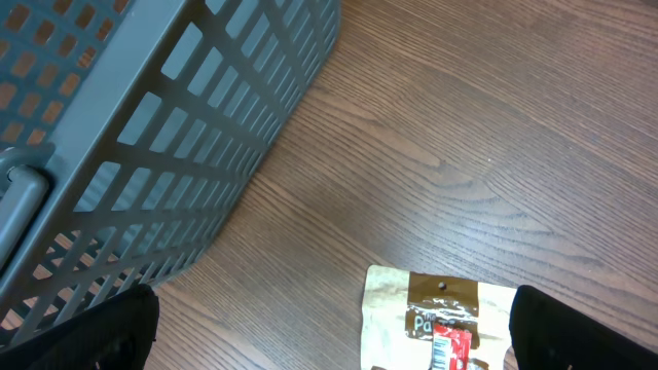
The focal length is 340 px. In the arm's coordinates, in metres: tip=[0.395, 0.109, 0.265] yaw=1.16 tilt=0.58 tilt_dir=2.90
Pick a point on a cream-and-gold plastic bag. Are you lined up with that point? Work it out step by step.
Cream-and-gold plastic bag: pixel (412, 299)
Going straight down, the gripper lands at: (356, 245)
Gap right in the image ≈ 0.057 m
Gap up in the image ≈ -0.053 m
Image right, in the arm's axes = (cos(yaw), sin(yaw)) = (cos(1.16), sin(1.16)) = (0.399, 0.917)
Image up, in the arm's axes = (-sin(yaw), cos(yaw)) = (-0.917, 0.399)
Move = gap right × image right + gap up × image up = 0.057 × (0.399, 0.917) + (-0.053) × (-0.917, 0.399) = (0.071, 0.031) m
Goal = tip + move = (0.395, 0.109) + (0.071, 0.031) = (0.466, 0.140) m
Distance to move = √(0.071² + 0.031²) = 0.077 m
Lined up (within 0.02 m)? 0.077 ≥ 0.02, so no
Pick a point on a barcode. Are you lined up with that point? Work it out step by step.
Barcode: pixel (442, 345)
Going straight down, the gripper lands at: (356, 245)
Gap right in the image ≈ 0.082 m
Gap up in the image ≈ -0.090 m
Image right, in the arm's axes = (cos(yaw), sin(yaw)) = (cos(1.16), sin(1.16)) = (0.399, 0.917)
Image up, in the arm's axes = (-sin(yaw), cos(yaw)) = (-0.917, 0.399)
Move = gap right × image right + gap up × image up = 0.082 × (0.399, 0.917) + (-0.090) × (-0.917, 0.399) = (0.115, 0.039) m
Goal = tip + move = (0.395, 0.109) + (0.115, 0.039) = (0.510, 0.148) m
Distance to move = √(0.115² + 0.039²) = 0.121 m
Lined up (within 0.02 m)? 0.121 ≥ 0.02, so no
